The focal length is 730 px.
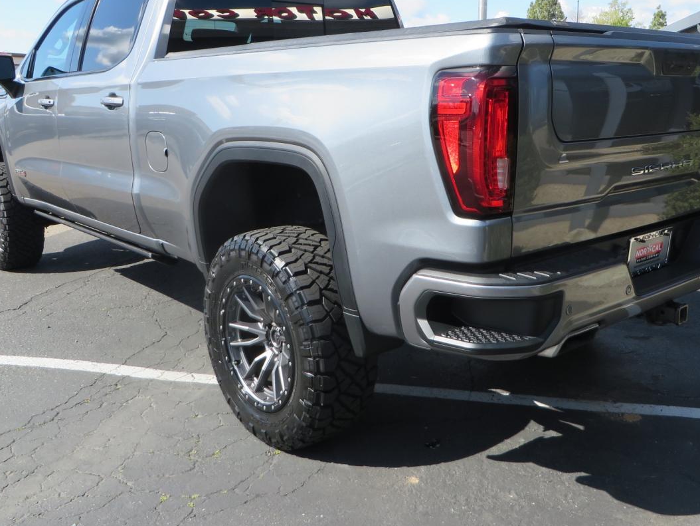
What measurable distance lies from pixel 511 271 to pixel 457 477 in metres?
1.05

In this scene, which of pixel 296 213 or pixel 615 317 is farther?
pixel 296 213

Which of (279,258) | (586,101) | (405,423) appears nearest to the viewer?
(586,101)

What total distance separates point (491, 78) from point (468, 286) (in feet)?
2.14

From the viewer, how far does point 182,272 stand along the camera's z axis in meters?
6.15

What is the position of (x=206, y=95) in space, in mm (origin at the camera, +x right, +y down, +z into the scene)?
(-636, -745, 3272)

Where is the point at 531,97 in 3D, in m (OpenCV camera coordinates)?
(0.58, -0.52, 2.30)

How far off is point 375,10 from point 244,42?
43.5 inches

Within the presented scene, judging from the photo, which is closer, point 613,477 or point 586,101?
point 586,101

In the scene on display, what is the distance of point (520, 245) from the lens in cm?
240

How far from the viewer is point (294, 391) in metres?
2.97

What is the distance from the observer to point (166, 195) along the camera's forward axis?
3.67m

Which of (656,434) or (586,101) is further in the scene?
(656,434)

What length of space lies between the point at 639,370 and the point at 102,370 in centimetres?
299

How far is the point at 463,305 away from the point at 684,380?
205 cm

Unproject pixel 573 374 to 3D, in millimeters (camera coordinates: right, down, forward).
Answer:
(1222, 609, 3996)

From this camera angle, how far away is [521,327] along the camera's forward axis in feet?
7.83

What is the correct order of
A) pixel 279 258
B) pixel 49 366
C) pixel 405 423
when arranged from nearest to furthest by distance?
1. pixel 279 258
2. pixel 405 423
3. pixel 49 366

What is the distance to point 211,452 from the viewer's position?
3260mm

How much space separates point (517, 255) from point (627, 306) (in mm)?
579

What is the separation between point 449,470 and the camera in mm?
3058

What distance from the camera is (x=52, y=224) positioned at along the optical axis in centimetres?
576

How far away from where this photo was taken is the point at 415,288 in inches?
96.9
